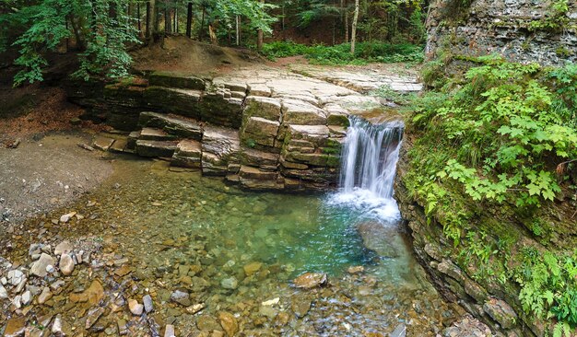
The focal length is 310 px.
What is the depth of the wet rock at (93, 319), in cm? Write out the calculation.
Opposite edges: (101, 307), (85, 328)
Actual size ≈ 37.2 cm
Size in pixels = √((101 - 85)² + (328 - 307)²) = 26 px
Distance from the camera = focal length × actual size / size in pixels = 310 × 37.2 / 26 = 443.5 cm
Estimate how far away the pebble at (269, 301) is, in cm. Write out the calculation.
Opposite edges: (261, 304), (279, 299)
Actual size ≈ 29.5 cm
Size in pixels = √((279 - 261)² + (304 - 299)²) = 19 px
Distance from the camera = focal length × actual size / size in pixels = 310 × 29.5 / 19 = 481.3 cm
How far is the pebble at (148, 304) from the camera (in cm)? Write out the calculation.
Opposite edges: (146, 294), (149, 312)
Actual size ≈ 26.8 cm
Size in pixels = √((149 - 146)² + (312 - 294)²) = 18 px
Distance from the camera = focal length × actual size / size in pixels = 310 × 26.8 / 18 = 461.6 cm
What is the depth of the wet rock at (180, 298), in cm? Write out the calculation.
Opposite edges: (170, 295), (190, 301)
Actual size ≈ 31.9 cm
Size in pixels = √((190 - 170)² + (301 - 295)²) = 21 px
Distance from the camera = focal length × actual size / size in pixels = 310 × 31.9 / 21 = 470.9 cm
